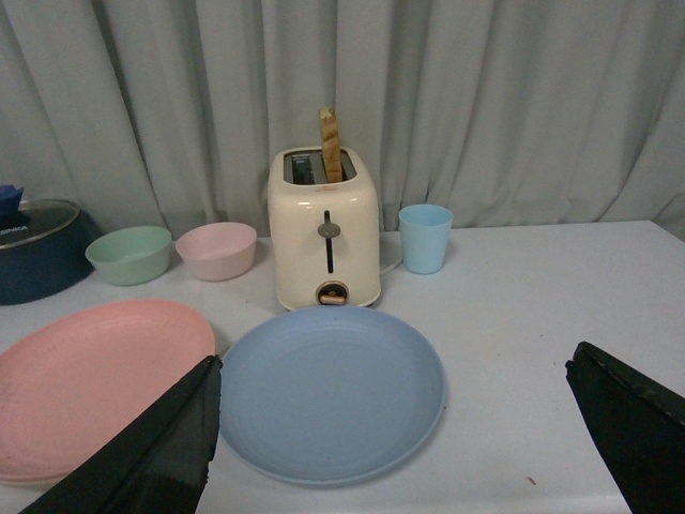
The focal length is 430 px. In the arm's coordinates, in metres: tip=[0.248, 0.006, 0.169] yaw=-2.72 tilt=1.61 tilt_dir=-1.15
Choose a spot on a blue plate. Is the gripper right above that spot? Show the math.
Blue plate: at (333, 391)
Spot straight below the gripper: below the picture
Gap right in the picture ≈ -0.026 m
Gap up in the picture ≈ 0.243 m
Picture right, in the arm's axes = (cos(yaw), sin(yaw)) = (cos(-2.72), sin(-2.72)) = (-0.912, -0.409)
Picture up, in the arm's axes = (-sin(yaw), cos(yaw)) = (0.409, -0.912)
Move = gap right × picture right + gap up × picture up = -0.026 × (-0.912, -0.409) + 0.243 × (0.409, -0.912) = (0.123, -0.211) m
Goal = tip + move = (0.248, 0.006) + (0.123, -0.211) = (0.371, -0.205) m
Distance to move = √(0.123² + (-0.211)²) = 0.244 m
Lined up (within 0.02 m)? 0.244 ≥ 0.02, so no
